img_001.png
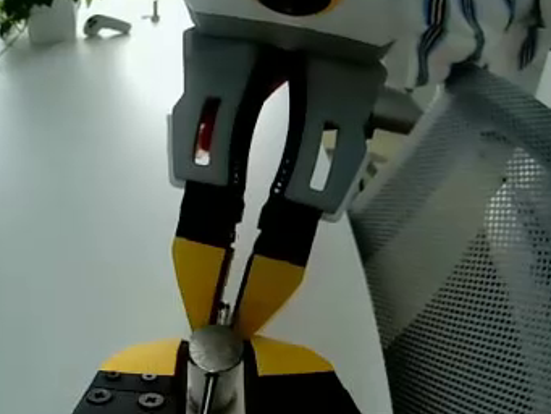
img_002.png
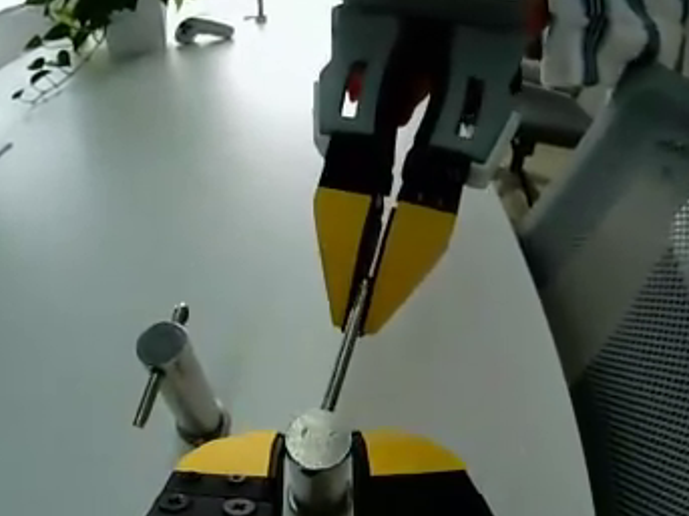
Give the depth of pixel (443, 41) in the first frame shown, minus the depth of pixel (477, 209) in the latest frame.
-0.136 m.
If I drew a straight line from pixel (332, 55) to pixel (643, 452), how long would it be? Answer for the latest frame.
0.250 m.
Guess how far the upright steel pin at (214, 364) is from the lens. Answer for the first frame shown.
0.112 m.
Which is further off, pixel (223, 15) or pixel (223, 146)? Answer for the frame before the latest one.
Pixel (223, 146).
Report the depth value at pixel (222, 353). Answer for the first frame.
0.116 m.
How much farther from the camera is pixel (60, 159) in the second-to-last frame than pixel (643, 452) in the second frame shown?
0.115 m.
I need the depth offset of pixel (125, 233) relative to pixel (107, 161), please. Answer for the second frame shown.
-0.086 m.
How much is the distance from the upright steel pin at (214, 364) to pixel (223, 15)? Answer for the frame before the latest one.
0.120 m.
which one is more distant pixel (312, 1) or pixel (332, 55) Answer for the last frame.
Pixel (312, 1).
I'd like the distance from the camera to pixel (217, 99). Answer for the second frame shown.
0.490 m.
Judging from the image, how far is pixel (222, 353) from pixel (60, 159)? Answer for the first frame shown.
0.272 m.
